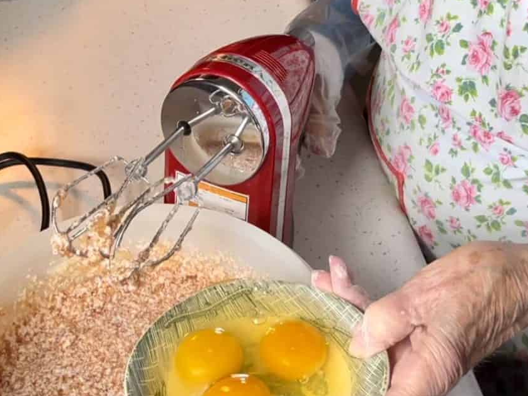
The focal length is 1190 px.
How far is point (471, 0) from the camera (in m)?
0.754
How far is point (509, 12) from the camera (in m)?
0.731
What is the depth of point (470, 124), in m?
0.775
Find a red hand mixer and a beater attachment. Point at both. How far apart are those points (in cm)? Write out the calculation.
Red hand mixer: pixel (219, 145), depth ~ 73.5 cm
Beater attachment: pixel (148, 191), depth ~ 71.1 cm
Difference across the image ~ 5.1 cm
Depth difference = 73.5 - 71.1 = 2.4 cm
Total distance = sqrt(difference across the image**2 + depth difference**2) = sqrt(5.1**2 + 2.4**2) = 5.6 cm
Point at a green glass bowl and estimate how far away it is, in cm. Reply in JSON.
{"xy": [248, 307], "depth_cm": 70.7}
